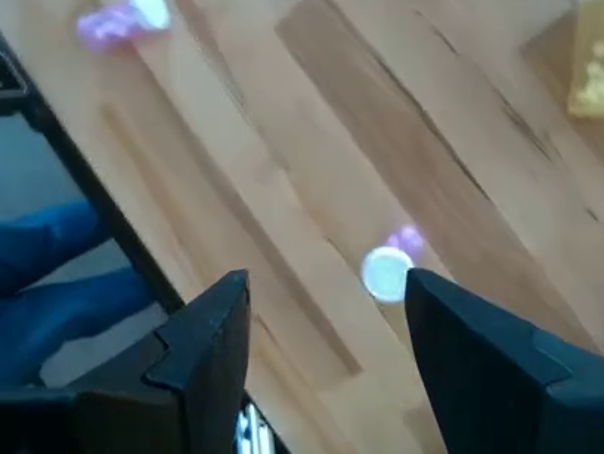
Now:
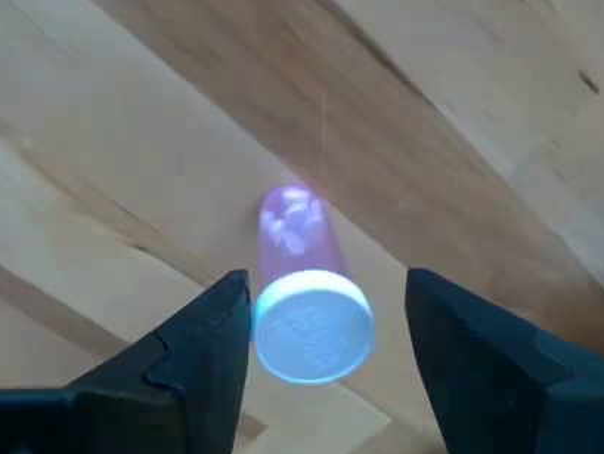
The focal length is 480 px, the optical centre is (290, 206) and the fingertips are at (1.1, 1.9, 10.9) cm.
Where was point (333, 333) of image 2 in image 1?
[395, 273]
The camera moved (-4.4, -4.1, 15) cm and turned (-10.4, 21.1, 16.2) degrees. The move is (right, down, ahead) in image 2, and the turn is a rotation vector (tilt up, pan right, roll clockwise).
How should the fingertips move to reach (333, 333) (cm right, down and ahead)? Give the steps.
Match in image 1: (395, 273)
Lens distortion: small
Corrected for the turn = (395, 273) rotated by (10.4, -21.1, -16.2) degrees = (220, 179)
Disparity in y = 179 − 333 = -154 px
Pixels from centre = 179 − 206 = -27 px
Depth = (focal length × move down − pixels from centre × move ahead) ÷ disparity = (480 × (-4.1) − (-27) × 15) ÷ (-154) = (-1968 − (-405)) ÷ (-154) = -1563 ÷ (-154) = 10.1 cm
Right of the camera = (x − centre x) × depth ÷ focal length = (333 − 290) × 10.1 ÷ 480 = 0.9 cm
Down from the camera = (y − centre y) × depth ÷ focal length = (333 − 206) × 10.1 ÷ 480 = 2.7 cm
Offset = (right, down, depth) − fingertips = (0.9, 2.7, 10.1) − (1.1, 1.9, 10.9) = (-0.2, 0.8, -0.8) cm
Would the fingertips close on that exact spot? yes
